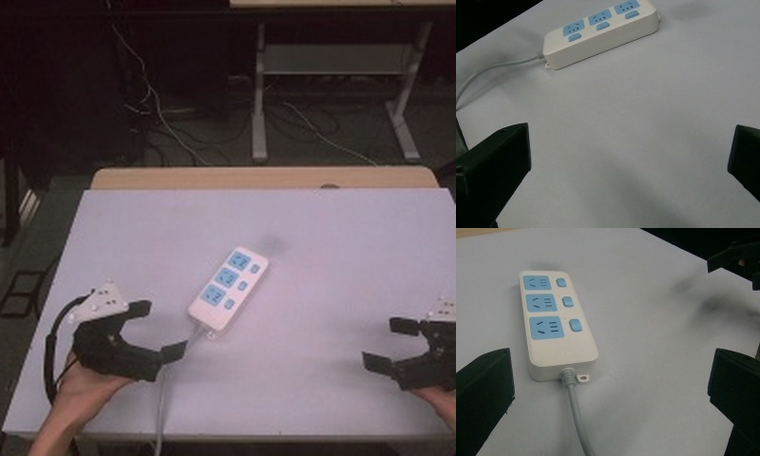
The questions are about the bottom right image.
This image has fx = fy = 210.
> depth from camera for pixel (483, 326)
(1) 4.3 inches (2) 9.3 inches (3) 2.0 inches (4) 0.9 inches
2
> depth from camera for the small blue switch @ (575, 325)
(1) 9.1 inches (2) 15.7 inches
1
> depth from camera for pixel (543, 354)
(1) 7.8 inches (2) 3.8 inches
1
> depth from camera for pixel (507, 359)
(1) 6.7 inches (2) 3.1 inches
2
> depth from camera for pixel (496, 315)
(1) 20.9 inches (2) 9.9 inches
2
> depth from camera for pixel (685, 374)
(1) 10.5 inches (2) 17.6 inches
1
